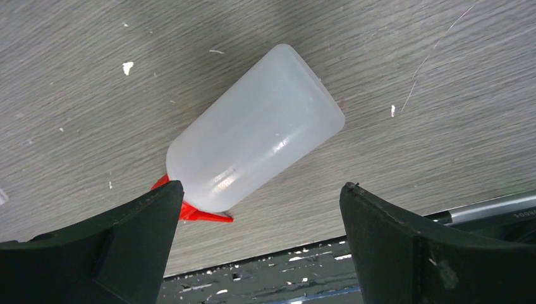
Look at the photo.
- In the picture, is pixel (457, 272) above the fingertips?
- No.
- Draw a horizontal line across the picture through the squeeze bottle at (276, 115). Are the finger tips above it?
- No.
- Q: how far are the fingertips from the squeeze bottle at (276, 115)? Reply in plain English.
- The distance separating the squeeze bottle at (276, 115) from the fingertips is 41mm.
